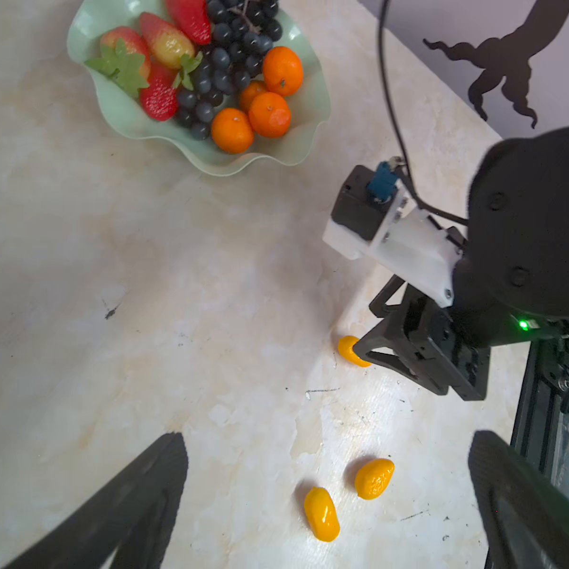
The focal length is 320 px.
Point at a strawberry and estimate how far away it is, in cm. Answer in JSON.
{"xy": [157, 97], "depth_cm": 29.8}
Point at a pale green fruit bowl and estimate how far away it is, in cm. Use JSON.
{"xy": [303, 129], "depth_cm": 32.9}
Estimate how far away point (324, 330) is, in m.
0.323
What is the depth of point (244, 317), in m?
0.297
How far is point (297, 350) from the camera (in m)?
0.306
